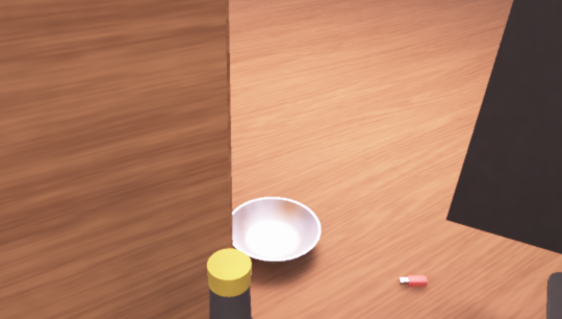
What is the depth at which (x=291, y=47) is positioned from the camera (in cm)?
142.9

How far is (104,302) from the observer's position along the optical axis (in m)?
0.46

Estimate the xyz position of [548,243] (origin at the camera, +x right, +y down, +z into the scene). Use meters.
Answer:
(0.350, 0.109, 0.665)

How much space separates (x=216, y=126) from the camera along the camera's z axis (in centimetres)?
42.7

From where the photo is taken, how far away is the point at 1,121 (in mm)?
338

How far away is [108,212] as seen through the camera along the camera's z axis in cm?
41.3

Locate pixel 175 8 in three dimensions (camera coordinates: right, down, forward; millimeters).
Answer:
(-67, -96, 360)

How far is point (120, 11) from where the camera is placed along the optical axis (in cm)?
34.3

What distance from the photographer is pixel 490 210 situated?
676 millimetres

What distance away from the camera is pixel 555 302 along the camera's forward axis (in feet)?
2.38

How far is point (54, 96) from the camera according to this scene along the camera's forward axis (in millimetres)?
347
